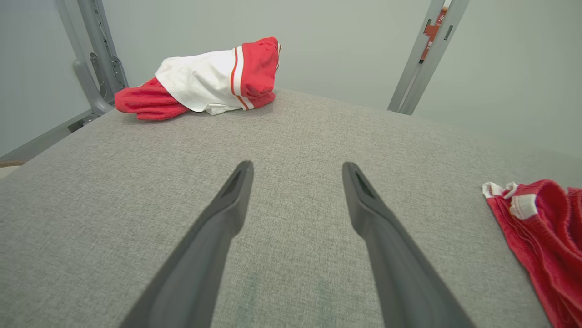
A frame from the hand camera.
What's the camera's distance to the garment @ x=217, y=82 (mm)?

About 289 mm from the camera.

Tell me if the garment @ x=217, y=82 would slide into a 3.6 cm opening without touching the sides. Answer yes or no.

No

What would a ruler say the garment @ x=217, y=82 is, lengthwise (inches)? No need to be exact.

around 9 in

